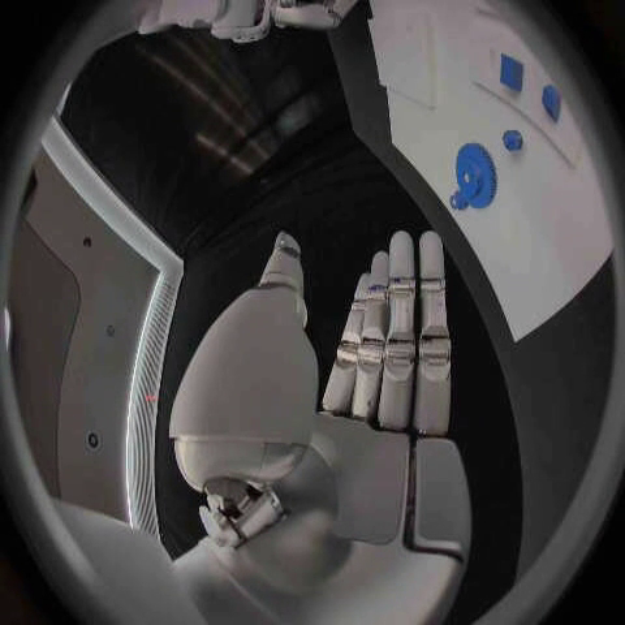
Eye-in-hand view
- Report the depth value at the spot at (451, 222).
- The depth is 0.213 m.
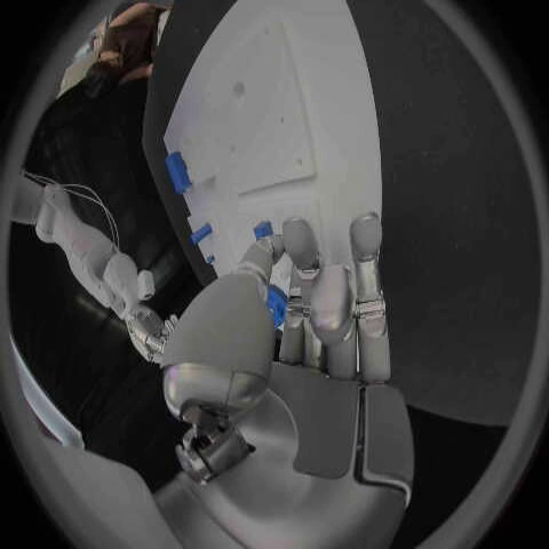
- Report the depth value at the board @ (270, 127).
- The depth is 0.107 m.
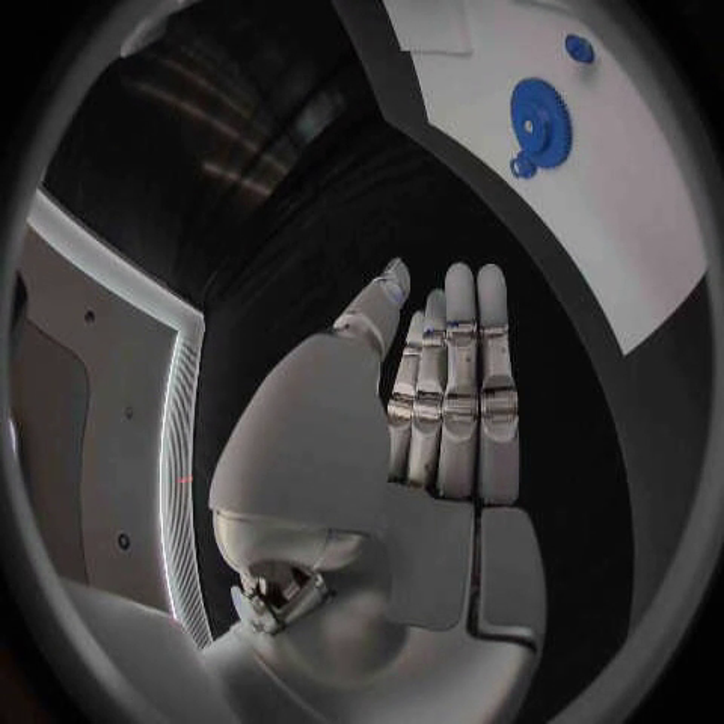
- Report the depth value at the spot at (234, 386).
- The depth is 1.018 m.
